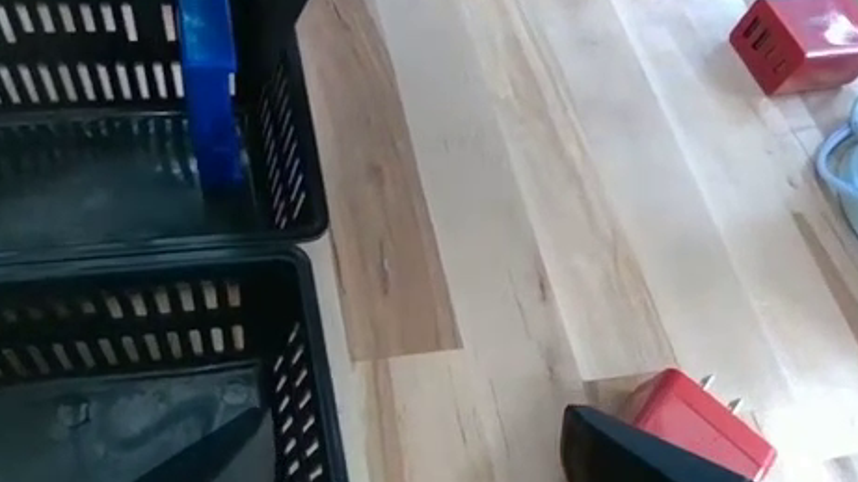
Which direction along the image's vertical axis must the gripper shift to point at the red plug block at pixel 804,38?
Up.

How far in front of the tool tip does the red plug block at pixel 804,38 sit along the tool axis, ignoring sideways offset, in millimetres?
About 232 mm.

How far must the arm move sideways so the gripper is aligned with the red plug block at pixel 804,38, in millimetres?
203 mm right.

